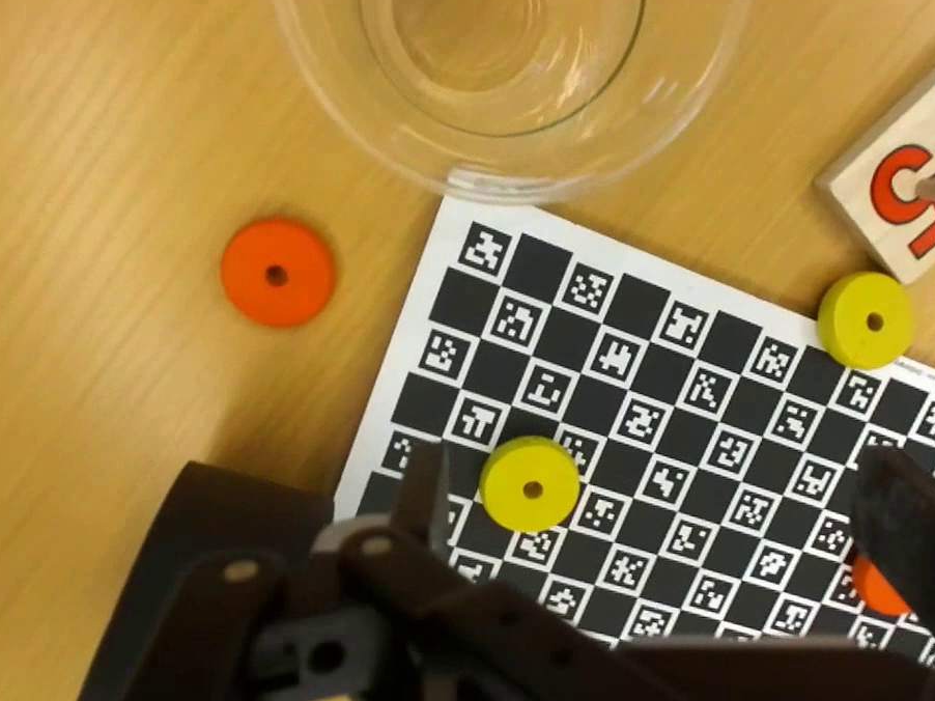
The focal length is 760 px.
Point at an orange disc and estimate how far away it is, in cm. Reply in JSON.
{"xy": [279, 269], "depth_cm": 25.9}
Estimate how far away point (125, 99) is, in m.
0.242
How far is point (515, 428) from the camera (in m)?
0.282
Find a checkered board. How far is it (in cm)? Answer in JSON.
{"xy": [569, 341], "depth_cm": 27.7}
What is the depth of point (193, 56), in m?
0.240
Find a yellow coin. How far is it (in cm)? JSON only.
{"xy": [528, 478], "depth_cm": 27.9}
